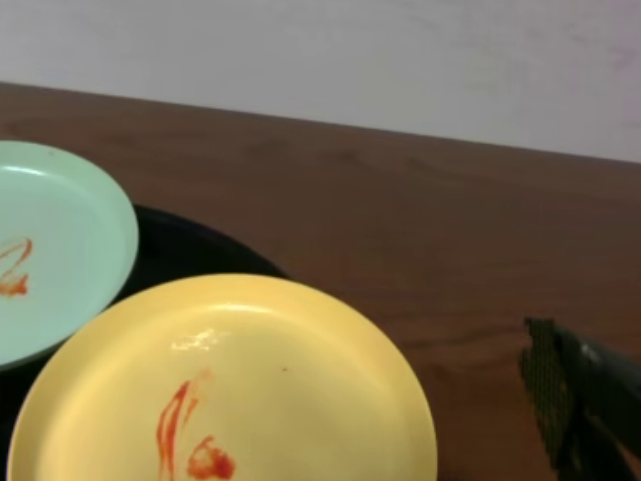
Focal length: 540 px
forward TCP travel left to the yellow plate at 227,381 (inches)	6
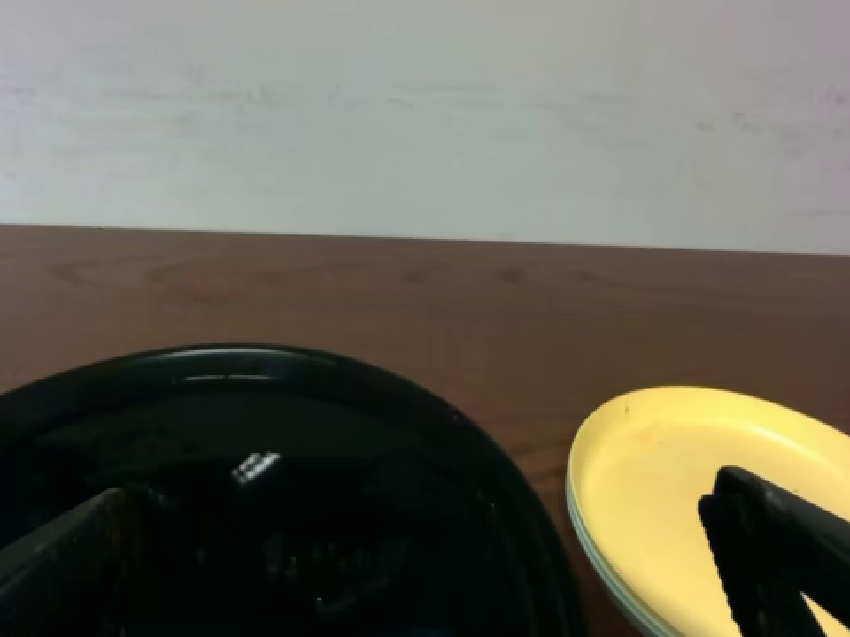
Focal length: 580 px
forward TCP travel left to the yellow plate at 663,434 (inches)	8
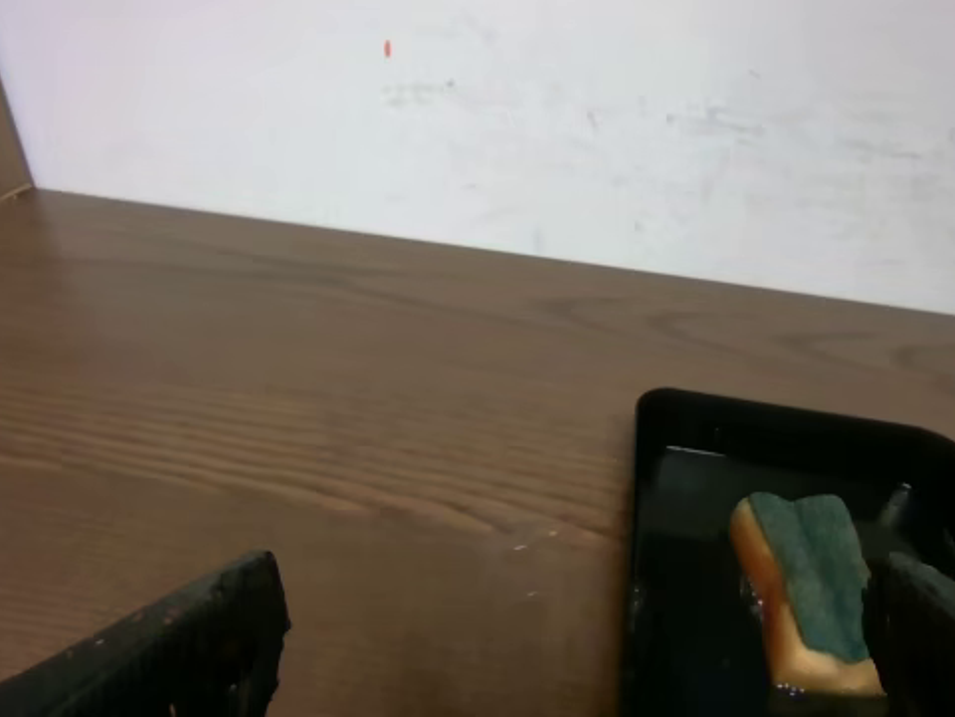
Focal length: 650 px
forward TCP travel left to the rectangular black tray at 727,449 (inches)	10
